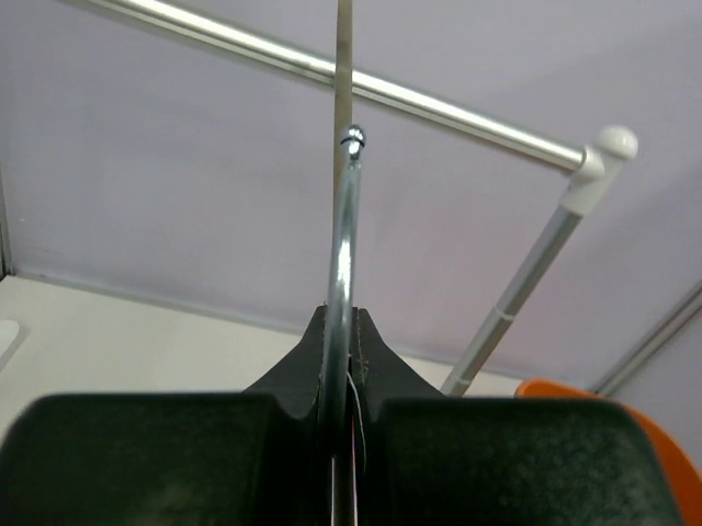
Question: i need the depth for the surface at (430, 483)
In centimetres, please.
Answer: The surface at (430, 483) sits about 3.0cm away.

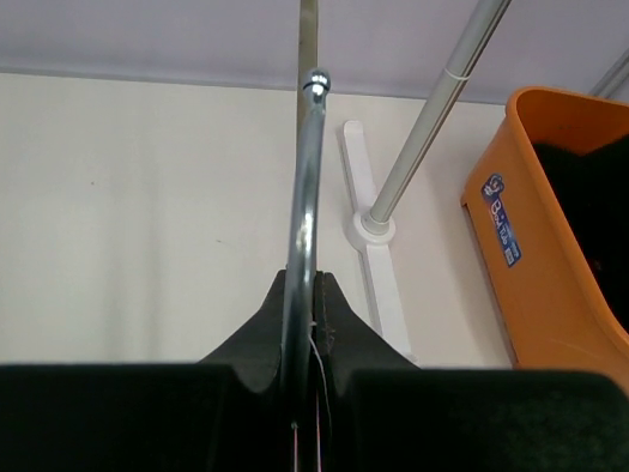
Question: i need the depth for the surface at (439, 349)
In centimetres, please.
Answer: The surface at (439, 349) sits about 52.5cm away.

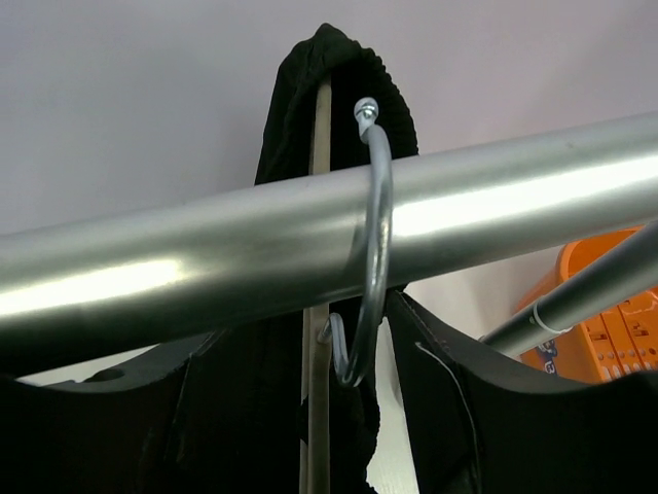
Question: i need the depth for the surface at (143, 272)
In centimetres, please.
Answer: The surface at (143, 272) sits about 8.2cm away.

